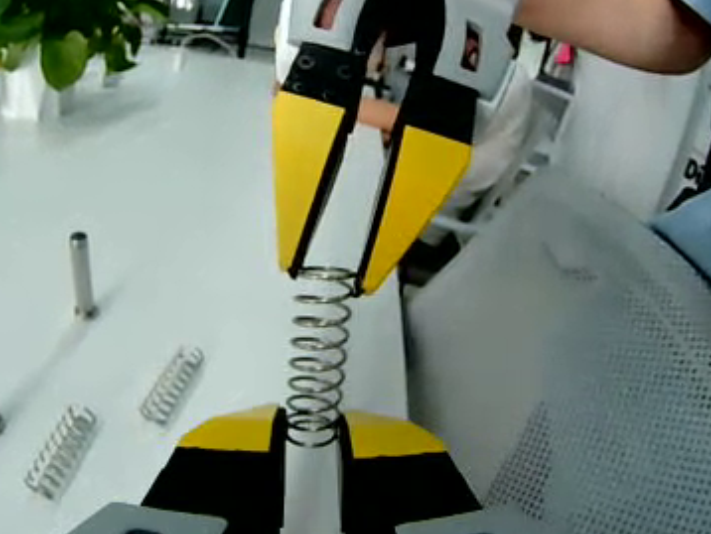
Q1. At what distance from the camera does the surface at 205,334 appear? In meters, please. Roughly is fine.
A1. The camera is 0.25 meters from the surface at 205,334.

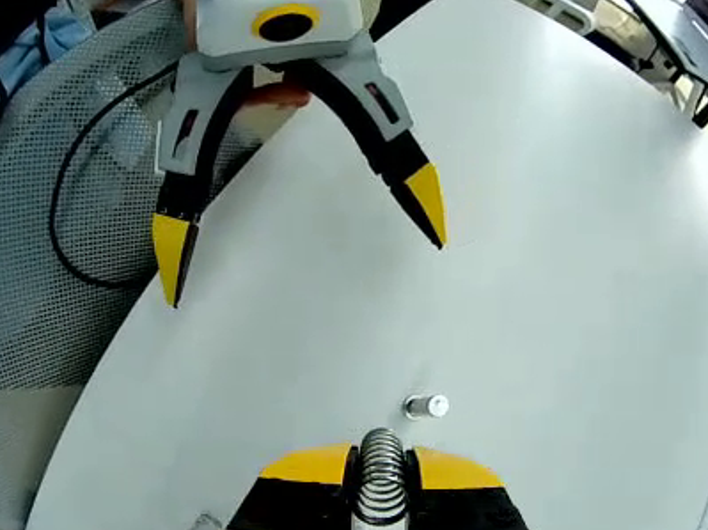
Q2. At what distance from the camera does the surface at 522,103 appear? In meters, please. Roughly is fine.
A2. The camera is 0.36 meters from the surface at 522,103.

